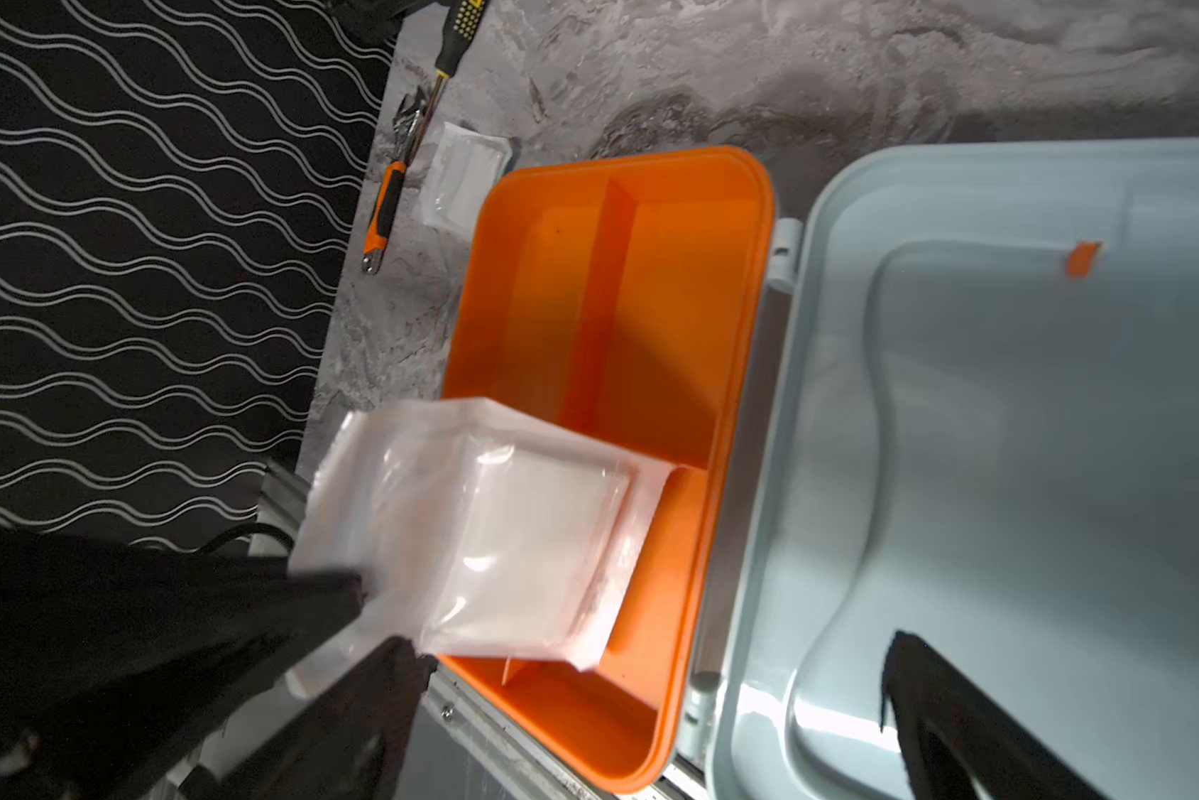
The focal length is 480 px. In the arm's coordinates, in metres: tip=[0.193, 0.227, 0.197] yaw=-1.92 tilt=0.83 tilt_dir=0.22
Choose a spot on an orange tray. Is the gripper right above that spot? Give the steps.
Orange tray: at (619, 253)
Spot straight below the gripper: (784, 595)
Error right in the picture ≈ -0.070 m
Error up in the picture ≈ 0.136 m
Picture right, in the arm's axes = (cos(yaw), sin(yaw)) = (cos(-1.92), sin(-1.92)) = (-0.342, -0.940)
Picture up, in the arm's axes = (-sin(yaw), cos(yaw)) = (0.940, -0.342)
Move = error right * picture right + error up * picture up = -0.070 * (-0.342, -0.940) + 0.136 * (0.940, -0.342) = (0.152, 0.019) m
Goal = tip + move = (0.193, 0.227) + (0.152, 0.019) = (0.345, 0.246) m
Length of the move = sqrt(0.152^2 + 0.019^2) = 0.153 m
Lined up (within 0.02 m)? 0.153 >= 0.02, so no
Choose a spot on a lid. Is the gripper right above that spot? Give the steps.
Lid: at (1059, 484)
Spot straight below the gripper: (784, 595)
Error right in the picture ≈ 0.083 m
Error up in the picture ≈ 0.036 m
Picture right, in the arm's axes = (cos(yaw), sin(yaw)) = (cos(-1.92), sin(-1.92)) = (-0.342, -0.940)
Picture up, in the arm's axes = (-sin(yaw), cos(yaw)) = (0.940, -0.342)
Move = error right * picture right + error up * picture up = 0.083 * (-0.342, -0.940) + 0.036 * (0.940, -0.342) = (0.005, -0.090) m
Goal = tip + move = (0.193, 0.227) + (0.005, -0.090) = (0.198, 0.137) m
Length of the move = sqrt(0.005^2 + (-0.090)^2) = 0.090 m
Lined up (within 0.02 m)? 0.090 >= 0.02, so no
